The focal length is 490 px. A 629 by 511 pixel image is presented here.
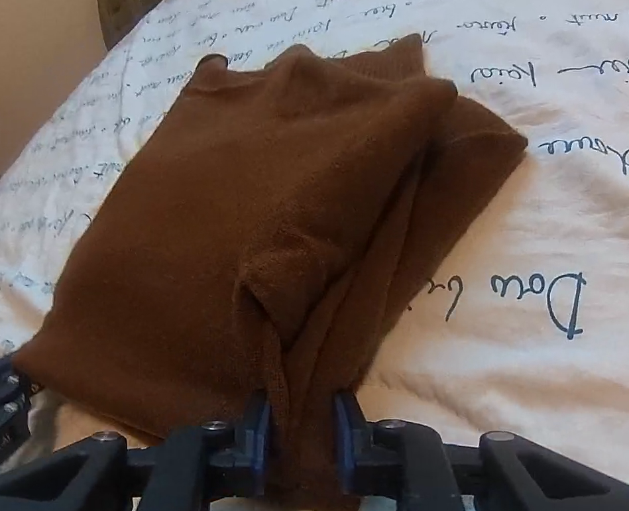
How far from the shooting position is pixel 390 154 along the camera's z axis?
163 millimetres

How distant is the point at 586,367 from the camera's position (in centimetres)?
13.2

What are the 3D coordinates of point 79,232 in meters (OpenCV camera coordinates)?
(-0.190, -0.021, 0.369)

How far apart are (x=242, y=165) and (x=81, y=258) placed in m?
0.094

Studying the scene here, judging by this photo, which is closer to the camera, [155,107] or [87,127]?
[155,107]

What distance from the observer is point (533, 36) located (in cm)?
25.0

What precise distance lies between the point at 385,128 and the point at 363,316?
65 millimetres

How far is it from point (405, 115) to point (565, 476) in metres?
0.131

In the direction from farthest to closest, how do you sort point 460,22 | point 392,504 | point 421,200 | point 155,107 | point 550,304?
point 155,107 → point 460,22 → point 421,200 → point 550,304 → point 392,504

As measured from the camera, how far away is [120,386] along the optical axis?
7.29 inches

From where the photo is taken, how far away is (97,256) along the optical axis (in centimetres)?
22.4

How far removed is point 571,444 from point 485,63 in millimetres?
210

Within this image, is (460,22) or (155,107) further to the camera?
(155,107)

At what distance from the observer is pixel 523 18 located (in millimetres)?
265

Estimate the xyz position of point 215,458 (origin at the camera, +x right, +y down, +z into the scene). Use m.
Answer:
(-0.020, 0.040, 0.092)

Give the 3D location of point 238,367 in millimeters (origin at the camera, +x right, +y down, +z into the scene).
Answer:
(-25, 36, 157)

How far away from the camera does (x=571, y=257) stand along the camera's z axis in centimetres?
15.6

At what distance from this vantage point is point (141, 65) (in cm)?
56.1

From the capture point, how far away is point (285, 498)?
0.136m

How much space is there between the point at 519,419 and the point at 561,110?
143 millimetres

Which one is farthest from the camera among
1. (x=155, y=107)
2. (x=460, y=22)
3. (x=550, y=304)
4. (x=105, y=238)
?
(x=155, y=107)

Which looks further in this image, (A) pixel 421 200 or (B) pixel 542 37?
(B) pixel 542 37
